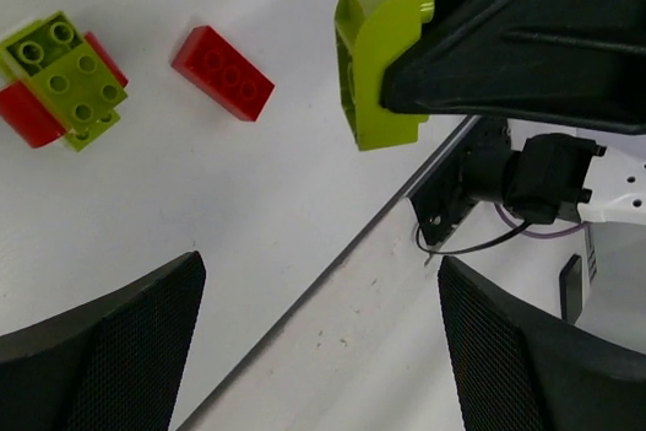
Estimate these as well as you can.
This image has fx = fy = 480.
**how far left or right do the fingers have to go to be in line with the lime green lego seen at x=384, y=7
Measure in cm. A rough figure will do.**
2 centimeters to the right, roughly.

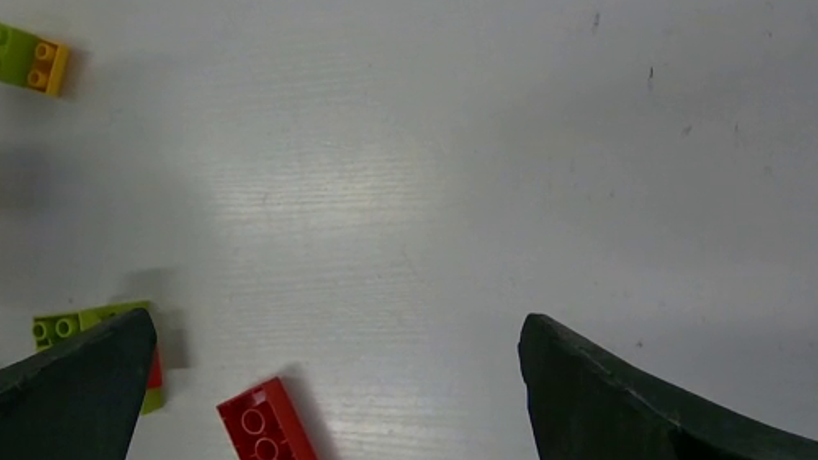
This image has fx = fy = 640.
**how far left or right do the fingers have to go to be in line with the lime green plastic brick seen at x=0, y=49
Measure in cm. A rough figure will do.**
20 centimeters to the left, roughly.

